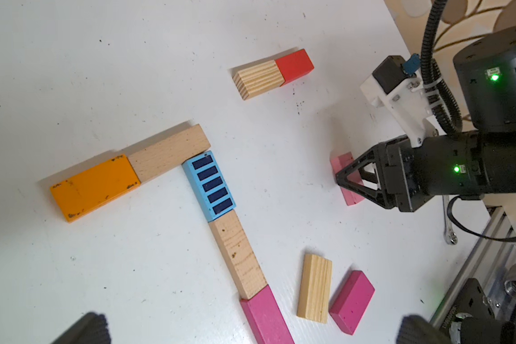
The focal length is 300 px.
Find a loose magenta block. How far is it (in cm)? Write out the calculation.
Pixel: (352, 300)
Endpoints: (337, 326), (364, 273)
Apparent span = √((364 − 337)² + (326 − 273)²) = 59 px
Real span ≈ 6.2 cm
Depth = focal length × real span / apparent span = 300 × 6.2 / 59 = 31.5 cm
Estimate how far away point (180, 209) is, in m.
0.275
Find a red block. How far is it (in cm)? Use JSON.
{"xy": [293, 66], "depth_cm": 38.3}
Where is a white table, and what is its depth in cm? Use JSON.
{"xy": [12, 30], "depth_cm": 24.5}
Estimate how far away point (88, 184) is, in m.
0.231
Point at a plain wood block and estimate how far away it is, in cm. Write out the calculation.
Pixel: (170, 151)
Endpoints: (135, 170), (204, 135)
Apparent span = √((204 − 135)² + (170 − 135)²) = 77 px
Real span ≈ 7.1 cm
Depth = focal length × real span / apparent span = 300 × 7.1 / 77 = 27.7 cm
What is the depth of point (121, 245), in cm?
24.3
